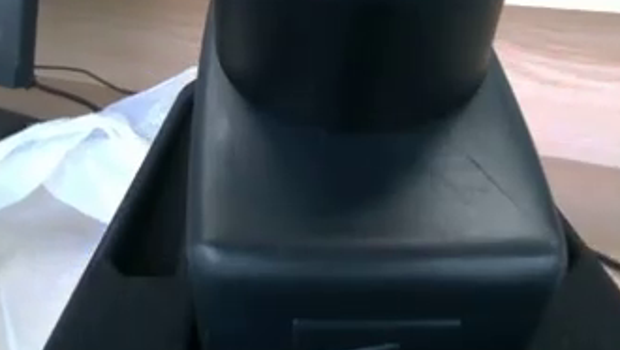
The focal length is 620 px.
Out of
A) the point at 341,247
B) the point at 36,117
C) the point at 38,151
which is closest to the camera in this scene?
the point at 341,247

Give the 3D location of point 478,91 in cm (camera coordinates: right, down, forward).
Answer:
(2.1, -1.1, 7.8)

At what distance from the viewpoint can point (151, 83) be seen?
27.46 inches

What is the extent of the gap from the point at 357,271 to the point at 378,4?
1.05 inches

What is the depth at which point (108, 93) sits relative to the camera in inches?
26.56

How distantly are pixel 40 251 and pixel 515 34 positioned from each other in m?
0.406

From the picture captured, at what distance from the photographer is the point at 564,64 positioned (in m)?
0.505

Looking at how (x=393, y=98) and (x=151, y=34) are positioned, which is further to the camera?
(x=151, y=34)

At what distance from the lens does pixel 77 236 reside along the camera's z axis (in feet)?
1.390

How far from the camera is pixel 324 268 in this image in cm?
6.2

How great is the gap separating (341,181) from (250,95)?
1.6cm

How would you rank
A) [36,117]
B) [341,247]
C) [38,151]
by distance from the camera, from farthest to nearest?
[36,117]
[38,151]
[341,247]

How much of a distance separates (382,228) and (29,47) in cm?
43.2

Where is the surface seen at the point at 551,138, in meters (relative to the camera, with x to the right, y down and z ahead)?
(0.209, -0.033, 0.541)

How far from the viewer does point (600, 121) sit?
1.696 feet

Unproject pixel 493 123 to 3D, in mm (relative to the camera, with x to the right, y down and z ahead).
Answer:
(22, -6, 75)

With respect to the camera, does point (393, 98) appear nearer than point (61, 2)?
Yes

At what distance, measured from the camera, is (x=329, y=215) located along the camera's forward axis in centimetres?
6.4

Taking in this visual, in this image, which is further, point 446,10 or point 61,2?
point 61,2

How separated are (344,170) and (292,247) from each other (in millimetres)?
11

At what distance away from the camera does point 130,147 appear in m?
0.420

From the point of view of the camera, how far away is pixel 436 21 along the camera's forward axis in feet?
0.207

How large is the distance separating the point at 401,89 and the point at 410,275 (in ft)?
0.066
